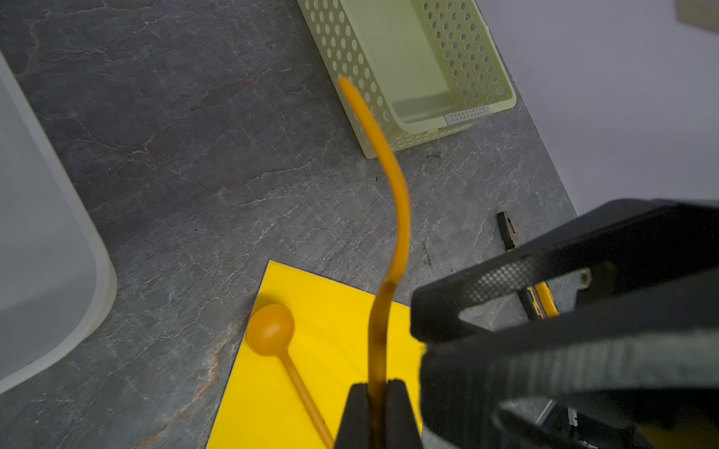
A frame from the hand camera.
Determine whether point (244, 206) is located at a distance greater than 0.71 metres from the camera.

no

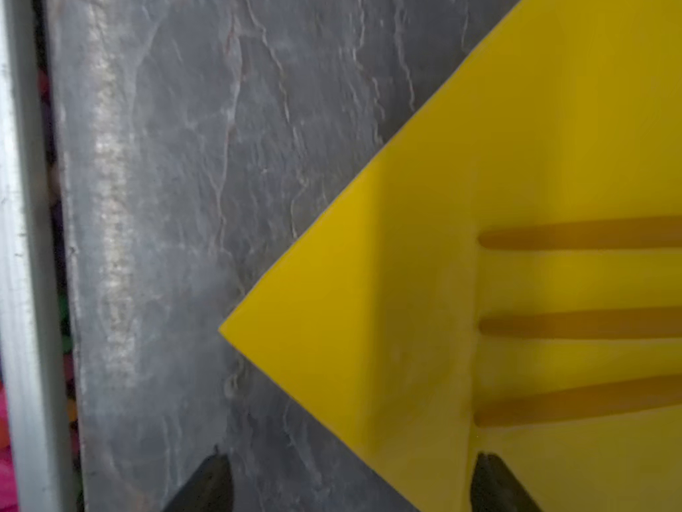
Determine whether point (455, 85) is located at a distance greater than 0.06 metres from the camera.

yes

